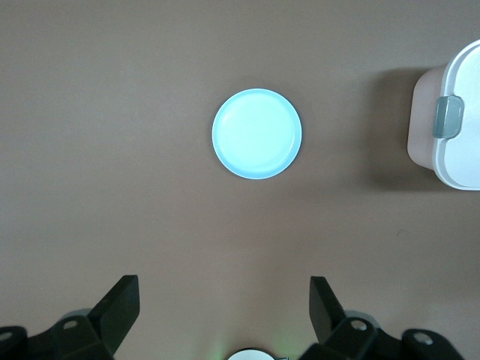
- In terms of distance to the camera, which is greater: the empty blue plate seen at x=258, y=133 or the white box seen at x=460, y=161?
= empty blue plate
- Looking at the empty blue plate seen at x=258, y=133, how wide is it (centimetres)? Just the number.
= 18.7
